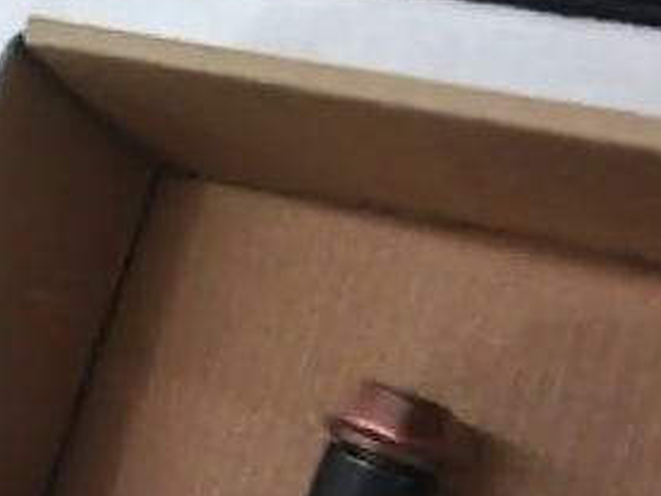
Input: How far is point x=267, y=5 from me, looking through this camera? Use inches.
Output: In camera coordinates, point x=267, y=5 has a depth of 9.6 inches.
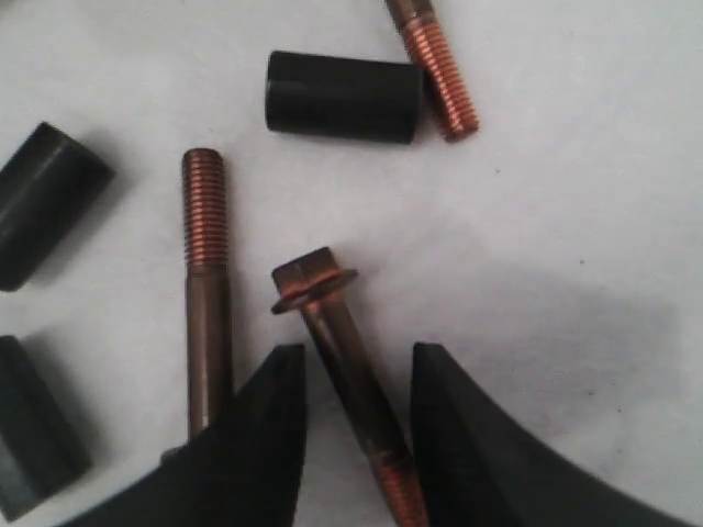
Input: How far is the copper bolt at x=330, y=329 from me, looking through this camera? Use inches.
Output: In camera coordinates, the copper bolt at x=330, y=329 has a depth of 4.5 inches.
